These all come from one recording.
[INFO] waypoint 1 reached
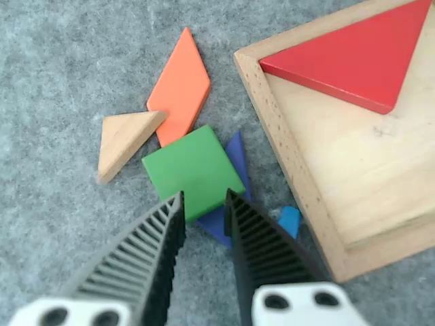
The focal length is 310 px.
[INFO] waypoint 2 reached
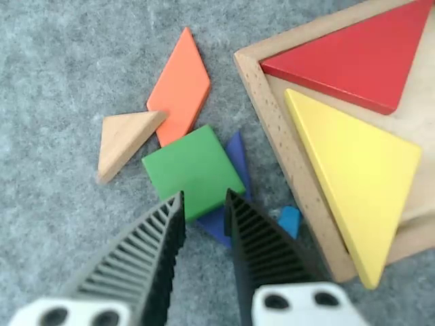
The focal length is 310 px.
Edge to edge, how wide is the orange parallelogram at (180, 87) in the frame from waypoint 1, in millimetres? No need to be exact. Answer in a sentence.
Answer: The real width of the orange parallelogram at (180, 87) in the frame from waypoint 1 is roughly 27 millimeters.
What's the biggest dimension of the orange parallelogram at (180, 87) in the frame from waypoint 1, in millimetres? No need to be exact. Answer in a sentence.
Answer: The length of the orange parallelogram at (180, 87) in the frame from waypoint 1 is about 50 millimeters.
